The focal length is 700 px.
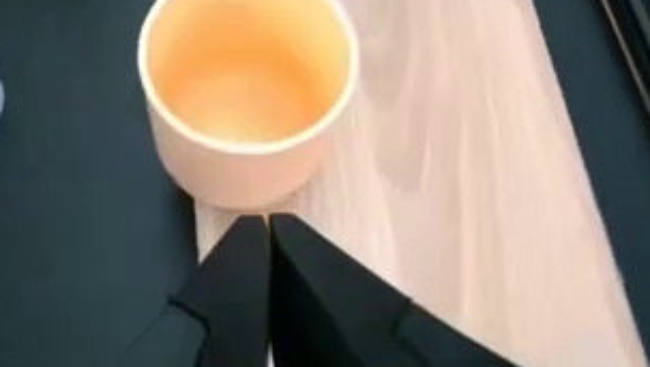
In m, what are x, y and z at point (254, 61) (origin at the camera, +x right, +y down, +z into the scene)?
(-0.034, -0.057, 0.331)

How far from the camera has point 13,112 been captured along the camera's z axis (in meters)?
0.37

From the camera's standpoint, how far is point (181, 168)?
285mm

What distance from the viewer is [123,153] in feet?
1.21

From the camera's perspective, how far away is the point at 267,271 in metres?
0.09

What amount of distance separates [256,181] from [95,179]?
12.2 centimetres

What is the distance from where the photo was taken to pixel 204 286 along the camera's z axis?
3.20 inches

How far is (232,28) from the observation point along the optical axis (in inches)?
12.13

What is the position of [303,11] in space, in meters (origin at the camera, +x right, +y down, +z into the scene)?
(-0.009, -0.071, 0.292)

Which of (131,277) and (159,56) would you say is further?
(131,277)

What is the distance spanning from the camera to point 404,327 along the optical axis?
0.07 metres

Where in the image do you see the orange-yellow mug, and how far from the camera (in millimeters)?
(245, 84), 343 millimeters

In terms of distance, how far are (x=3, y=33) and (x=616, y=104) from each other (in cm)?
34.3

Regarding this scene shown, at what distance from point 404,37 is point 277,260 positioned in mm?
305

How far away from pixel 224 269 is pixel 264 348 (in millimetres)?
18

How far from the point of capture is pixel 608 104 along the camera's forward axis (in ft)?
1.36

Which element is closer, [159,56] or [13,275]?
[159,56]
